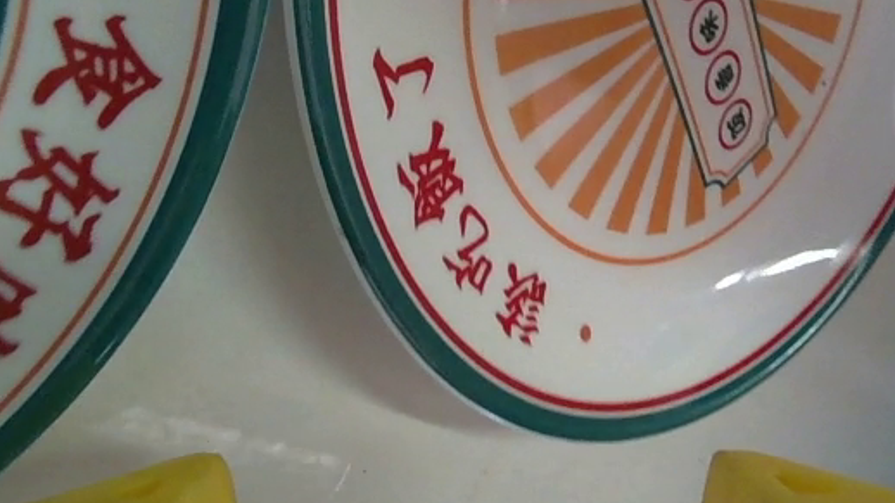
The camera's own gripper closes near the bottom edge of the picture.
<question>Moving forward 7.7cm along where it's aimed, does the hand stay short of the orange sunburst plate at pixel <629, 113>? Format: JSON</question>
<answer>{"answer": false}</answer>
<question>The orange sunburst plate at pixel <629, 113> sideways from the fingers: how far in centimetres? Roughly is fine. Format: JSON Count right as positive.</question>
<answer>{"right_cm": 3}</answer>
